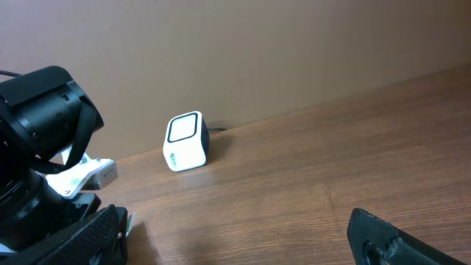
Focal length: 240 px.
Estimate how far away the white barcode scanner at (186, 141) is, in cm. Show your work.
True size ≈ 10.2 cm
Edges: (163, 147), (208, 136)
Size in pixels = sqrt((208 - 163)^2 + (147 - 136)^2) = 46 px
Distance from the camera = focal length * true size / size in pixels = 240 * 10.2 / 46 = 53.2 cm
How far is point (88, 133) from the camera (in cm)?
21.2
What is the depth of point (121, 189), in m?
0.543
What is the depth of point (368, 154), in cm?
38.4
